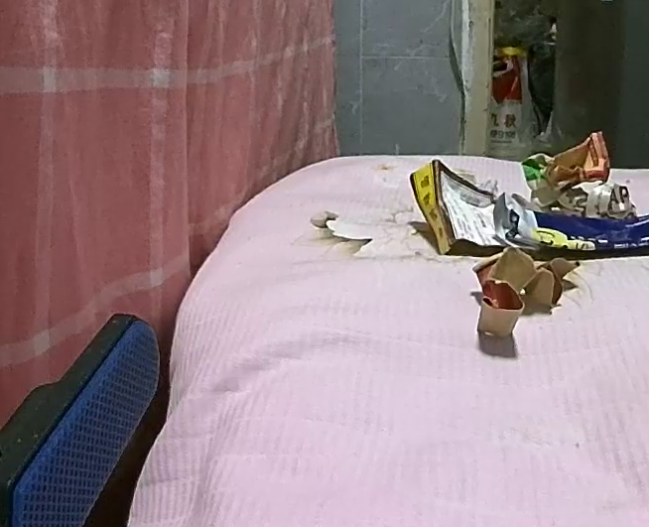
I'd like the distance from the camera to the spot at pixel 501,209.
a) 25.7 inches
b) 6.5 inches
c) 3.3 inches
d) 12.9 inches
d)
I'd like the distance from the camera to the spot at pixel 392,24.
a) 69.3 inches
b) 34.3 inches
b)
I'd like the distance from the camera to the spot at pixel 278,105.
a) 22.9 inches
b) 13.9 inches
a)
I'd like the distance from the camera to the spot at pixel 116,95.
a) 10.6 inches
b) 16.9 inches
a)
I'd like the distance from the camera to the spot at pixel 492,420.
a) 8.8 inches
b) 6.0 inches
a)
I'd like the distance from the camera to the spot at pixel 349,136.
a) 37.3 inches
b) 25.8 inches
a)
